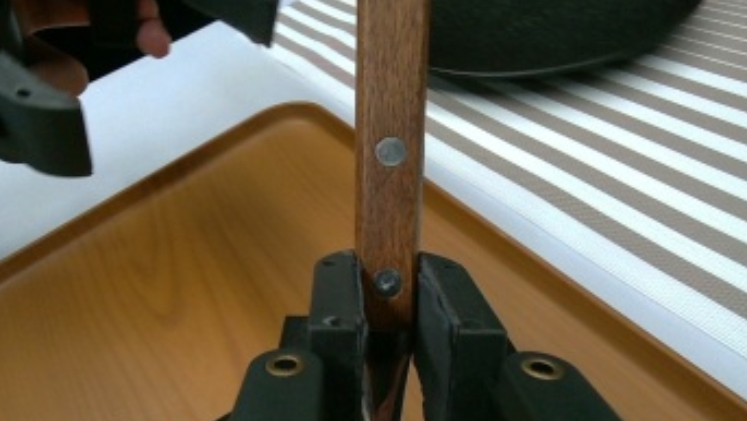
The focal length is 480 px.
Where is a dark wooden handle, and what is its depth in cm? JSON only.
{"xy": [393, 27], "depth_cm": 8.2}
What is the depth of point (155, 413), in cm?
20.5
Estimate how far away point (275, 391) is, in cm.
6.2
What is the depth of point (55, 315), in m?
0.258
